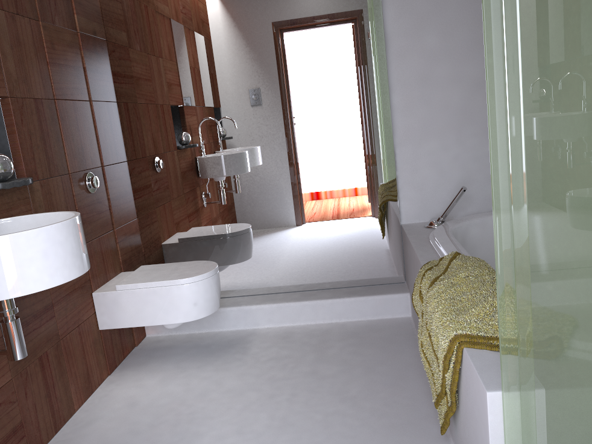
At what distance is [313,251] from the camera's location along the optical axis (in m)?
2.92

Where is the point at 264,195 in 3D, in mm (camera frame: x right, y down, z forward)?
(-168, -145, 2885)

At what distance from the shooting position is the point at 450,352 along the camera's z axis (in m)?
1.42

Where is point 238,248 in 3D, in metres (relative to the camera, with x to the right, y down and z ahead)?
(-0.32, 0.15, 2.96)

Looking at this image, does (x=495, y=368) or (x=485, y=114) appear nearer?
(x=495, y=368)

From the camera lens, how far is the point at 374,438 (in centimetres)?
178

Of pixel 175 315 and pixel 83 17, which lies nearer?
pixel 175 315

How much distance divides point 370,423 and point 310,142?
1469mm

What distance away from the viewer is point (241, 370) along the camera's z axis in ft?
7.85

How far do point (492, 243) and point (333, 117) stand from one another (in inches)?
40.2

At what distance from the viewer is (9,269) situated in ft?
4.50

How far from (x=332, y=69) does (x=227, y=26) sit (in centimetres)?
58

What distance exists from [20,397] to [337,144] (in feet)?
5.97

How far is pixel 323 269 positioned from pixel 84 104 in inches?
57.9

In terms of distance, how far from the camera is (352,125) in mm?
2770

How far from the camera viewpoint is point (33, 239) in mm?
1399

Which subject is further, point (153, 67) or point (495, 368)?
point (153, 67)

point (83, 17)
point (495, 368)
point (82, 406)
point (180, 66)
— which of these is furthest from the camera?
point (180, 66)

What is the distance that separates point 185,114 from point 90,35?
1.95ft

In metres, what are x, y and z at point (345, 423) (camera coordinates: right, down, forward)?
(0.17, 0.71, 1.89)

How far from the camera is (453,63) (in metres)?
2.69

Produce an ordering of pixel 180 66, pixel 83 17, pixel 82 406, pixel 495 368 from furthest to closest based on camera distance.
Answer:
pixel 180 66 → pixel 83 17 → pixel 82 406 → pixel 495 368

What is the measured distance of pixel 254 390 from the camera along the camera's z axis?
2.20 metres
